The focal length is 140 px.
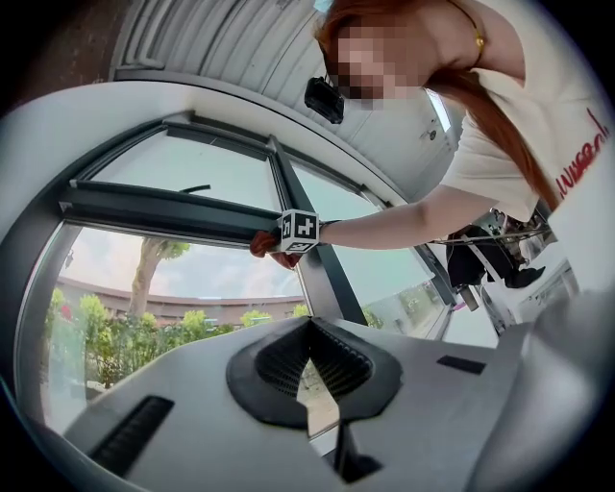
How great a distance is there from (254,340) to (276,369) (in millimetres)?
22

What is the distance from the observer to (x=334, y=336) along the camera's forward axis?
0.08 metres

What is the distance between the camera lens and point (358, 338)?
7.2 cm

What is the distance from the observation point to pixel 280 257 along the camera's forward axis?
352mm

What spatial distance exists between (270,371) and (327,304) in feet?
1.11

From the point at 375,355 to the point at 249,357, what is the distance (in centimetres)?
5.9

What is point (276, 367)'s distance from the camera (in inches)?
2.66

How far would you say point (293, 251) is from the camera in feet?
1.07

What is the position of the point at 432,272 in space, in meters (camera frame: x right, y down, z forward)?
(1.408, 0.306, 1.341)

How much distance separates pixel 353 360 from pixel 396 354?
0.02 metres

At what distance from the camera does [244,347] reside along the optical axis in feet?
0.20

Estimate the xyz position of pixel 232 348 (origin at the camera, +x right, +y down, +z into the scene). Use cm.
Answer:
(-3.9, 5.3, 6.0)

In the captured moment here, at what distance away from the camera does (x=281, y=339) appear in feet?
0.24

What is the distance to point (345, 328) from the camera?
3.47 inches

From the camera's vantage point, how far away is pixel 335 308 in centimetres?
35.0

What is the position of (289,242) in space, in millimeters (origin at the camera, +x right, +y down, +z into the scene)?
(-38, -6, 293)

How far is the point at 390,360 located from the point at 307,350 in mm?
69
